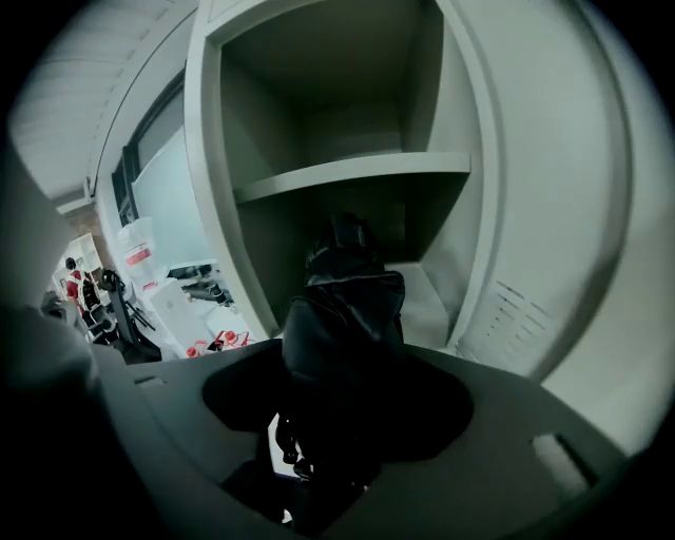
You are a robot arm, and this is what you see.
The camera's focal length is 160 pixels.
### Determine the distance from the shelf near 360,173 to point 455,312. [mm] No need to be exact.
About 215mm

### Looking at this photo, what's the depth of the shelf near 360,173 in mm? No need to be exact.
About 144mm

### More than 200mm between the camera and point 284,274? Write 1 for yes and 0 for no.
1

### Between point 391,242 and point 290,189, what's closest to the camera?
Point 290,189

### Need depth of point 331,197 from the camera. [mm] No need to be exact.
About 478mm

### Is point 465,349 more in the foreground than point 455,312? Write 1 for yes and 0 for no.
1

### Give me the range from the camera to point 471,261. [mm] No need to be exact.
About 150mm

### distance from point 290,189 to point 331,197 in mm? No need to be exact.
About 348mm

